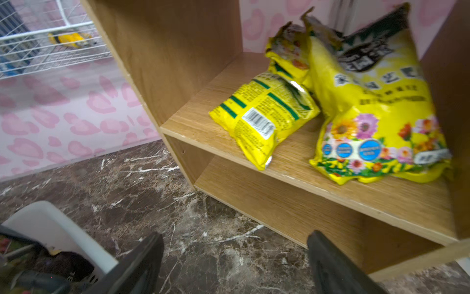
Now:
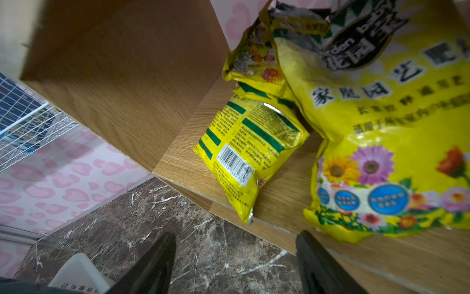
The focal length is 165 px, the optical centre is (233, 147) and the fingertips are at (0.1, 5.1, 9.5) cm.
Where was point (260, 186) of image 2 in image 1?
[276, 144]
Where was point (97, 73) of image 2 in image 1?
[142, 14]
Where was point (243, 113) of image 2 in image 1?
[268, 88]
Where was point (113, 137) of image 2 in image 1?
[138, 79]
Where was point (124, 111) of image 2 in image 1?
[153, 59]
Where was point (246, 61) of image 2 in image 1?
[279, 49]
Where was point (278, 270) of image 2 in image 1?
[253, 240]
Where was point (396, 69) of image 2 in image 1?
[384, 75]
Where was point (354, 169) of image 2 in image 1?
[354, 127]
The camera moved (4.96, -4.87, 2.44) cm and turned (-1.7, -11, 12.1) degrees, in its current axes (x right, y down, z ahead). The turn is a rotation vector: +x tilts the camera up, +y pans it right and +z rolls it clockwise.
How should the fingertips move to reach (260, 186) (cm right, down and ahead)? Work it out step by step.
Same point in image 1: (276, 144)
Lens distortion: small
With the camera's turn undone = (276, 144) rotated by (1.7, 11, -12.1) degrees = (310, 126)
Parallax in y = 126 - 186 = -60 px
Pixels from centre = 126 - 147 = -21 px
Depth = (focal length × move down - pixels from centre × move ahead) / parallax = (165 × (-4.87) - (-21) × 2.44) / (-60) = (-803.55 - (-51.24)) / (-60) = -752.31 / (-60) = 12.5 cm
Right of the camera ≈ 2.1 cm
Down from the camera ≈ 2.8 cm
Offset = (right, down, depth) - fingertips = (2.1, 2.8, 12.5) - (0.1, 5.1, 9.5) = (2.0, -2.3, 3.0) cm
Is that point where the fingertips would close? no
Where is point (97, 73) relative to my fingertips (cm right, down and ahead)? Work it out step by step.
Same point in image 1: (142, 14)
Lens distortion: small
With the camera's turn undone = (142, 14) rotated by (1.7, 11, -12.1) degrees = (155, 36)
Parallax in x = 155 - 97 = 58 px
Pixels from centre = 155 - 233 = -78 px
Depth = (focal length × move right - pixels from centre × move ahead) / parallax = (165 × 4.96 - (-78) × 2.44) / 58 = (818.4 - (-190.32)) / 58 = 1008.72 / 58 = 17.4 cm
Right of the camera ≈ -14.4 cm
Down from the camera ≈ -7.3 cm
Offset = (right, down, depth) - fingertips = (-14.4, -7.3, 17.4) - (0.1, 5.1, 9.5) = (-14.5, -12.4, 7.9) cm
Is that point where the fingertips would close? no
